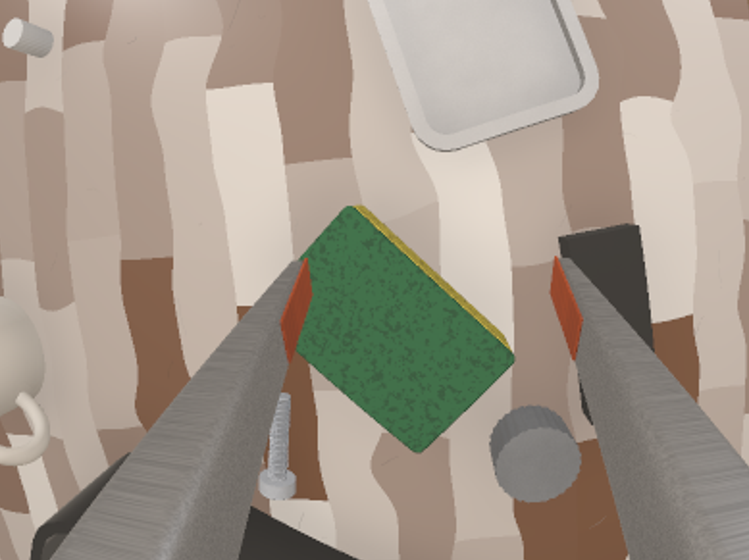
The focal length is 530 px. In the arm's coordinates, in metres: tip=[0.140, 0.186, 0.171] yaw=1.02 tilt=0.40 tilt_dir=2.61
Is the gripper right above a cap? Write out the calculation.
Cap: pixel (534, 455)
Spot straight below the gripper: (432, 246)
Offset right in the picture ≈ 0.046 m
Offset up in the picture ≈ -0.092 m
Picture right, in the arm's axes = (cos(yaw), sin(yaw)) = (cos(1.02), sin(1.02)) = (0.523, 0.852)
Picture up, in the arm's axes = (-sin(yaw), cos(yaw)) = (-0.852, 0.523)
Move = offset right × picture right + offset up × picture up = 0.046 × (0.523, 0.852) + (-0.092) × (-0.852, 0.523) = (0.102, -0.009) m
New position = tip + move = (0.140, 0.186) + (0.102, -0.009) = (0.242, 0.177) m
Distance to move = √(0.102² + (-0.009)²) = 0.102 m
Lined up (within 0.02 m)? 0.102 ≥ 0.02, so no
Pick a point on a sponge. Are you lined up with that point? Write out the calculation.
Sponge: pixel (395, 331)
Spot straight below the gripper: (432, 246)
Offset right in the picture ≈ -0.015 m
Offset up in the picture ≈ -0.031 m
Picture right, in the arm's axes = (cos(yaw), sin(yaw)) = (cos(1.02), sin(1.02)) = (0.523, 0.852)
Picture up, in the arm's axes = (-sin(yaw), cos(yaw)) = (-0.852, 0.523)
Move = offset right × picture right + offset up × picture up = -0.015 × (0.523, 0.852) + (-0.031) × (-0.852, 0.523) = (0.019, -0.029) m
New position = tip + move = (0.140, 0.186) + (0.019, -0.029) = (0.159, 0.157) m
Distance to move = √(0.019² + (-0.029)²) = 0.035 m
Lined up (within 0.02 m)? 0.035 ≥ 0.02, so no
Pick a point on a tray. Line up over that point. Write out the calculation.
Tray: pixel (480, 33)
Spot straight below the gripper: (432, 246)
Offset right in the picture ≈ 0.023 m
Offset up in the picture ≈ 0.100 m
Picture right, in the arm's axes = (cos(yaw), sin(yaw)) = (cos(1.02), sin(1.02)) = (0.523, 0.852)
Picture up, in the arm's axes = (-sin(yaw), cos(yaw)) = (-0.852, 0.523)
Move = offset right × picture right + offset up × picture up = 0.023 × (0.523, 0.852) + 0.100 × (-0.852, 0.523) = (-0.073, 0.072) m
New position = tip + move = (0.140, 0.186) + (-0.073, 0.072) = (0.067, 0.258) m
Distance to move = √((-0.073)² + 0.072²) = 0.103 m
Lined up before moving (within 0.02 m)? 0.103 ≥ 0.02, so no
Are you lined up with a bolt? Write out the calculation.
Bolt: pixel (278, 474)
Spot straight below the gripper: (432, 246)
Offset right in the picture ≈ -0.078 m
Offset up in the picture ≈ -0.112 m
Picture right, in the arm's axes = (cos(yaw), sin(yaw)) = (cos(1.02), sin(1.02)) = (0.523, 0.852)
Picture up, in the arm's axes = (-sin(yaw), cos(yaw)) = (-0.852, 0.523)
Move = offset right × picture right + offset up × picture up = -0.078 × (0.523, 0.852) + (-0.112) × (-0.852, 0.523) = (0.055, -0.125) m
New position = tip + move = (0.140, 0.186) + (0.055, -0.125) = (0.195, 0.061) m
Distance to move = √(0.055² + (-0.125)²) = 0.137 m
Lined up (within 0.02 m)? 0.137 ≥ 0.02, so no
